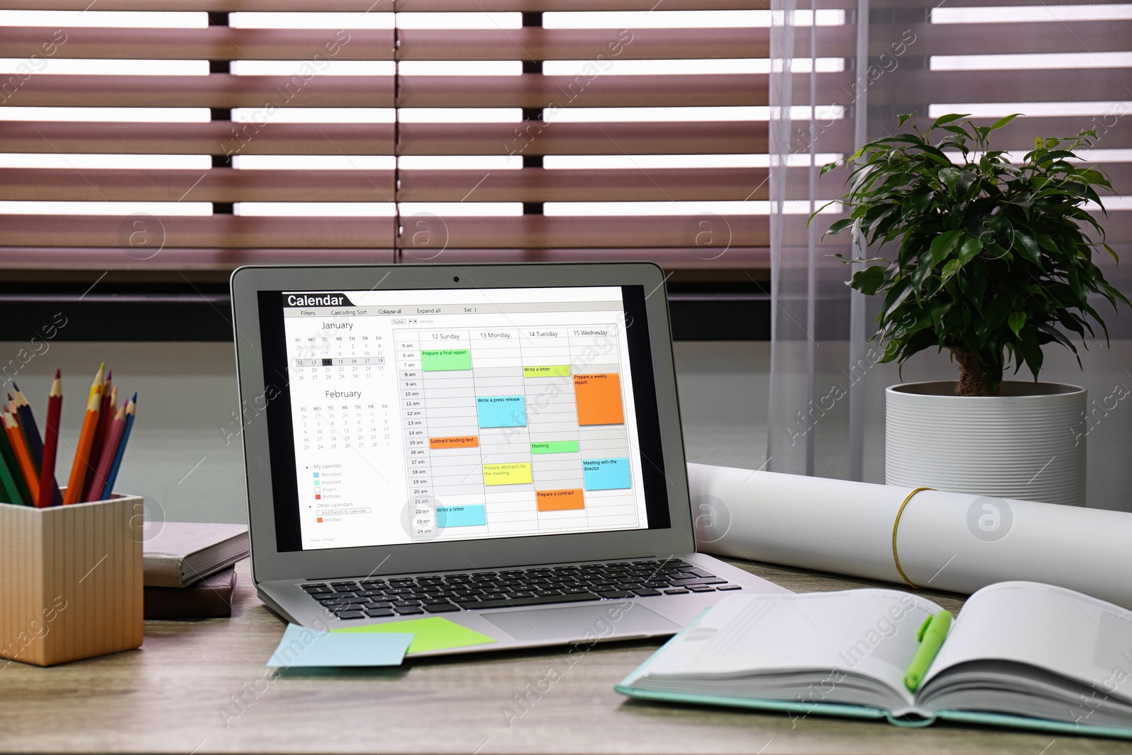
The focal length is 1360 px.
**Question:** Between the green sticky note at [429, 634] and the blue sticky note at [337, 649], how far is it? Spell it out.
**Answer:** Six centimetres.

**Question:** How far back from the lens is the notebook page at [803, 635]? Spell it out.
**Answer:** Seventy-six centimetres.

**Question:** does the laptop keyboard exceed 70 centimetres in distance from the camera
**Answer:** Yes.

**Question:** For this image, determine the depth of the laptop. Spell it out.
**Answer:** Ninety-seven centimetres.

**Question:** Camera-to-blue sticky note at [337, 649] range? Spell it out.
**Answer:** Seventy-seven centimetres.

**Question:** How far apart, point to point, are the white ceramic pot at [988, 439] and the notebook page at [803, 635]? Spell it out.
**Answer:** Thirty-six centimetres.

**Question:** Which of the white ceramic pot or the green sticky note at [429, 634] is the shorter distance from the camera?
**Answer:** The green sticky note.

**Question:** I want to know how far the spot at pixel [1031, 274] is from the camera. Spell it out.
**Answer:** One hundred seven centimetres.

